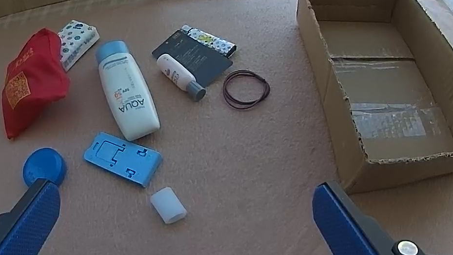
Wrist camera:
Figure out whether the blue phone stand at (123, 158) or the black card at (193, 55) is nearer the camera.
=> the blue phone stand
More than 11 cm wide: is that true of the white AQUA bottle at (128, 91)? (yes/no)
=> no
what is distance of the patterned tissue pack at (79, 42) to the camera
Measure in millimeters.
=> 389 mm
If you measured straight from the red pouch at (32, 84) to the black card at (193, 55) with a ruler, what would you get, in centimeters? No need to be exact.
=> 20 cm
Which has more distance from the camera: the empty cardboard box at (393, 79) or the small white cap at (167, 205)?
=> the empty cardboard box
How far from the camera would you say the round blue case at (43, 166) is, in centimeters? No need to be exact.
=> 28 cm
